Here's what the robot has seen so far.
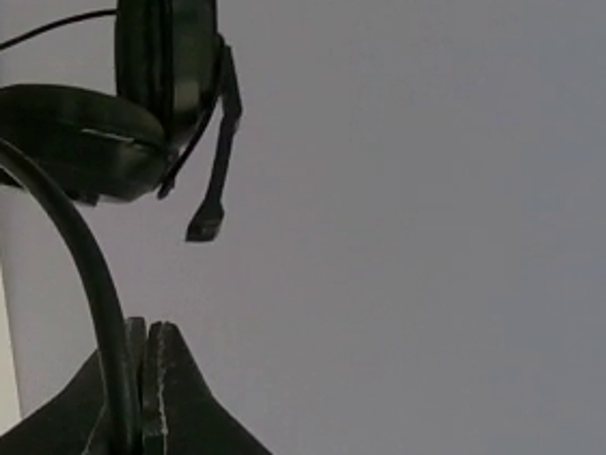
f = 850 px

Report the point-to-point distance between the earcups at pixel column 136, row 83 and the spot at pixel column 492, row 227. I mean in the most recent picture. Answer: 30.4 centimeters.
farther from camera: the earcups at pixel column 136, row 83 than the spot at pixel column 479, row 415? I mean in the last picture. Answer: No.
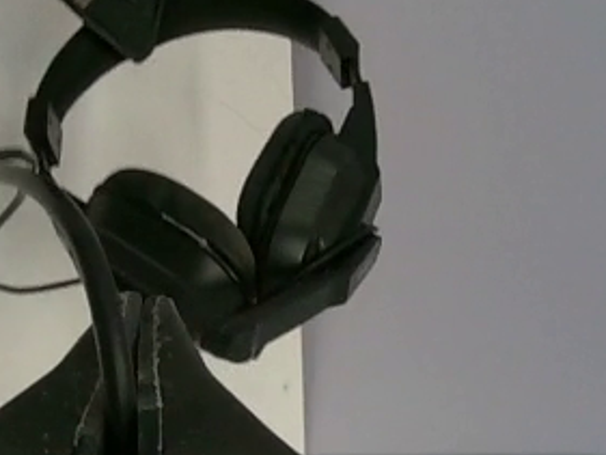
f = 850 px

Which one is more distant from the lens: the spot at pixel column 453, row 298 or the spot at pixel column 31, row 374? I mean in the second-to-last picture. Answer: The spot at pixel column 31, row 374.
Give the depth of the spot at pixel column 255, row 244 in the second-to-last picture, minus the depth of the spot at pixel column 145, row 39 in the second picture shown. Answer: 21.8 centimeters.
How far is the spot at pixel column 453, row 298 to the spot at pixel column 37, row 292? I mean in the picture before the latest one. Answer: 35.4 centimeters.
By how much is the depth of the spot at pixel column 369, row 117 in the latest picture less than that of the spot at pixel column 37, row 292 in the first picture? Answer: 33.6 centimeters.
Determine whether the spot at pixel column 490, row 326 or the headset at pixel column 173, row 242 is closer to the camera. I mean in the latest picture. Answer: The headset at pixel column 173, row 242.
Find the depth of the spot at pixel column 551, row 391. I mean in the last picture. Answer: 61.3 centimeters.
